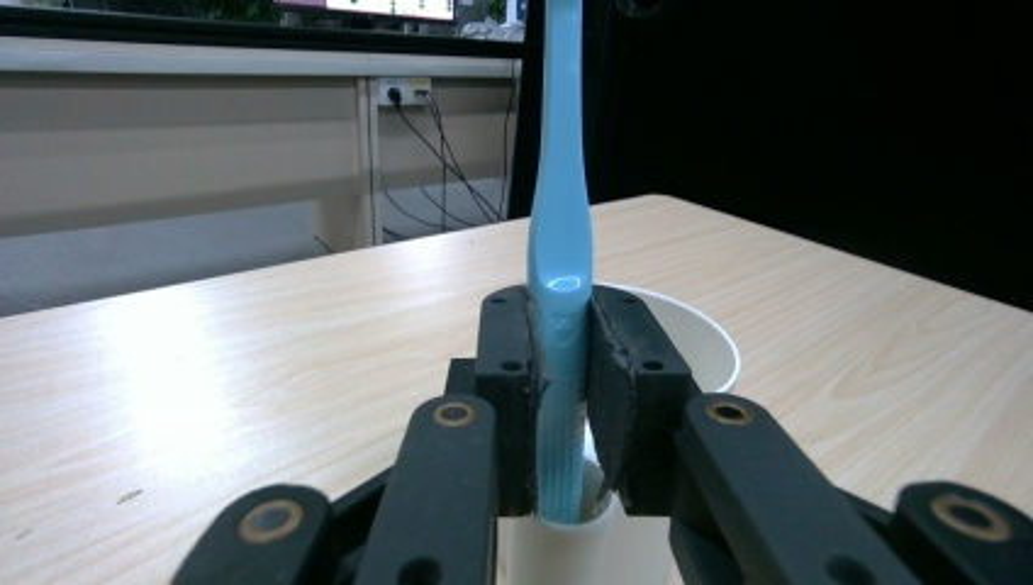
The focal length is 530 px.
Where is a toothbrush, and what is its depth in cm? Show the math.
Position in the image: (561, 223)
Opposite edges: (529, 262), (590, 262)
Apparent size = 590 - 529 = 61 px
Real size ≈ 1.1 cm
Depth = focal length × real size / apparent size = 530 × 1.1 / 61 = 9.6 cm
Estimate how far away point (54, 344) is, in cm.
30.1
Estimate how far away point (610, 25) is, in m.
1.28
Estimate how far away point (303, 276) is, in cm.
40.3
